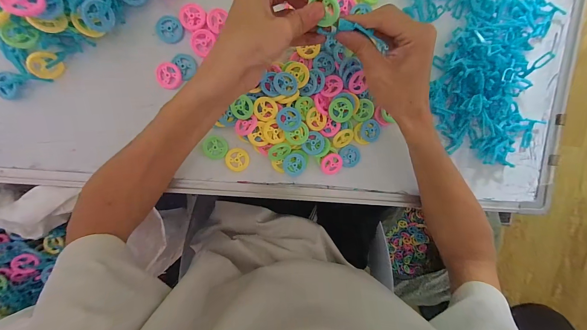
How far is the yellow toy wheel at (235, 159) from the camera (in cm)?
31.7
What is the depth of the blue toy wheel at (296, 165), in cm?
32.3
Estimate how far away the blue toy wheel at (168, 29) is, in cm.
29.3
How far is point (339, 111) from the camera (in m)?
0.31
